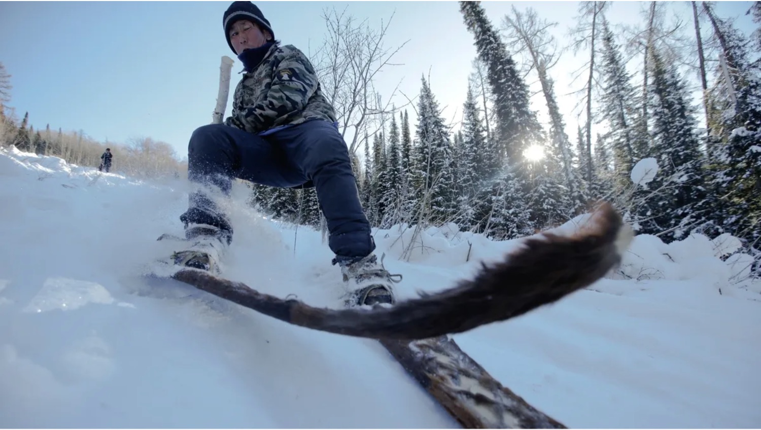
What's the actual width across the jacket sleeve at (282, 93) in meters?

0.17

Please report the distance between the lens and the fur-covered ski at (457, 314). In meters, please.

0.77

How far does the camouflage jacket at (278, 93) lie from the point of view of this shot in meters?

1.72

